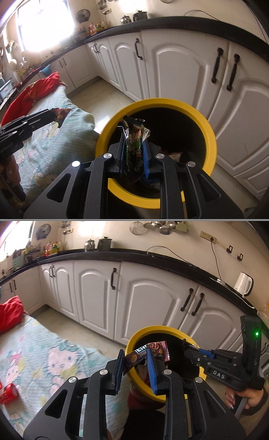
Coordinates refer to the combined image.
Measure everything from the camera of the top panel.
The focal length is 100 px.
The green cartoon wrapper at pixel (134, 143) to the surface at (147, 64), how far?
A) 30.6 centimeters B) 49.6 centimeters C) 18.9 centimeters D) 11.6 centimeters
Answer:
B) 49.6 centimeters
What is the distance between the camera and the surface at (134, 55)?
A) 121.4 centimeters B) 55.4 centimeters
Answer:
B) 55.4 centimeters
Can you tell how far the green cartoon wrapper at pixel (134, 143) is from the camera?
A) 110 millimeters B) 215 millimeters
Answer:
A) 110 millimeters
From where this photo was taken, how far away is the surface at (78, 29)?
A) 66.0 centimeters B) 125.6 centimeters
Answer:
B) 125.6 centimeters
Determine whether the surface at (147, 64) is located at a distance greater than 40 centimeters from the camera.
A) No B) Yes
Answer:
B) Yes
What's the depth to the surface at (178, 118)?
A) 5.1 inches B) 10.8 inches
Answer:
B) 10.8 inches
